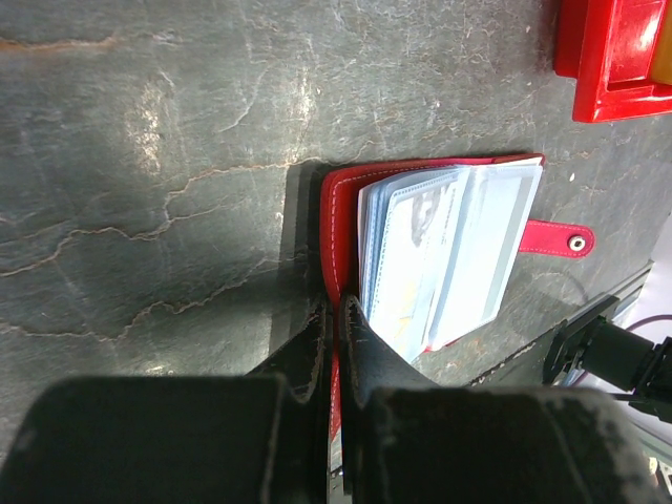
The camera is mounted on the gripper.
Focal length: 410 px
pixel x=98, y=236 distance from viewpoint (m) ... 0.09
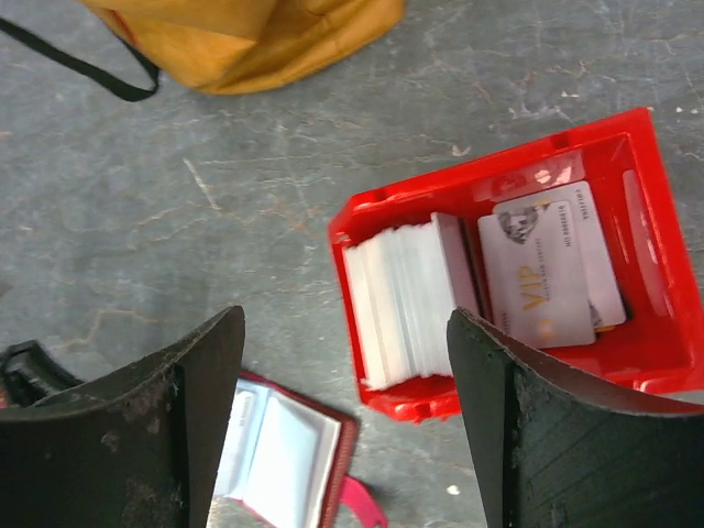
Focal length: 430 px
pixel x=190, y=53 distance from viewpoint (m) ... 0.27
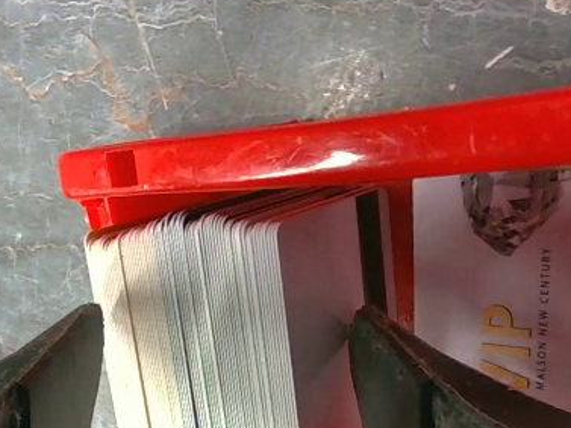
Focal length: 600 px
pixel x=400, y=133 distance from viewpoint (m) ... 0.09
